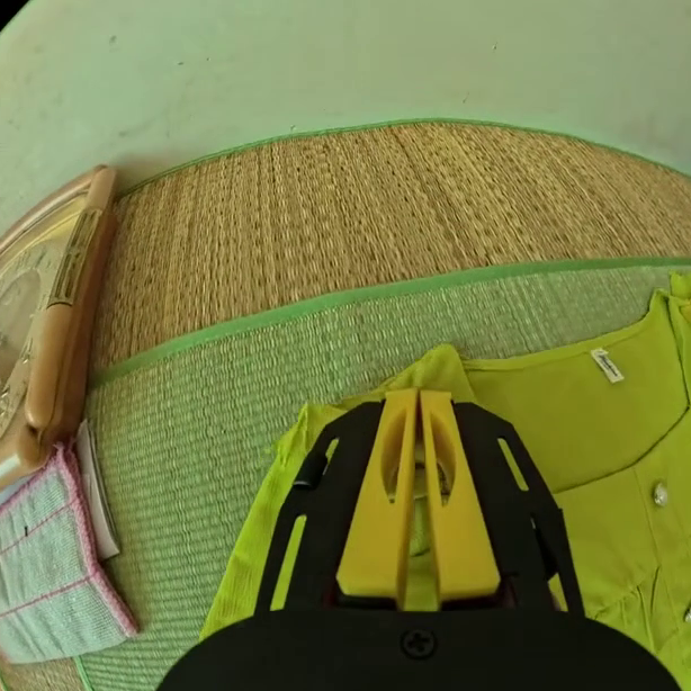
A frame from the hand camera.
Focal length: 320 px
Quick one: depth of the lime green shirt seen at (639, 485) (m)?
The depth is 0.210 metres.

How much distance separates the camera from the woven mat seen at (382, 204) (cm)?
Somewhere near 40.5 centimetres.

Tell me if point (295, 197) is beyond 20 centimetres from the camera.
yes

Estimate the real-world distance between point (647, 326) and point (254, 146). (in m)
Straight line: 0.668 metres.

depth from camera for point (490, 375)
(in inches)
It's 11.0 inches away.

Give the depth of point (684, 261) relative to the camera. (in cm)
Roughly 36.3 centimetres.

